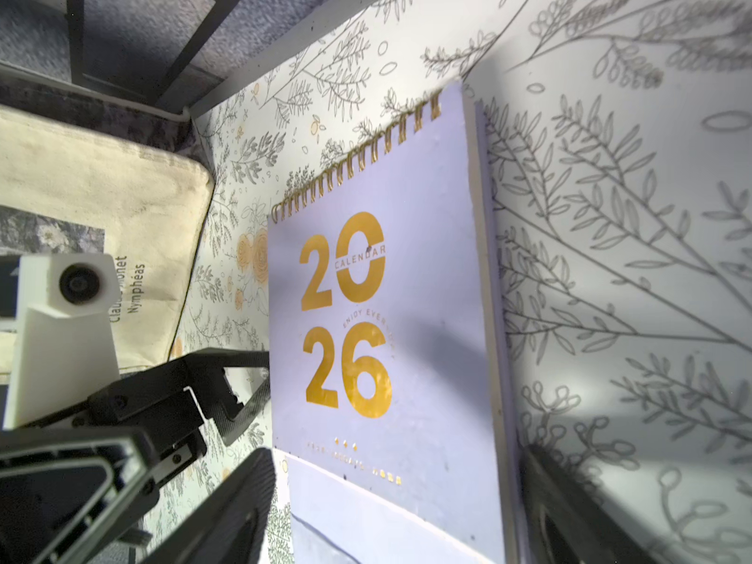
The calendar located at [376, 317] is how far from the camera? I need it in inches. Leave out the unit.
5.0

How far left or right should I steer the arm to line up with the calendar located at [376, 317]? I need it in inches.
0.3 to the left

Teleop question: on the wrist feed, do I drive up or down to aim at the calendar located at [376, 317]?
up

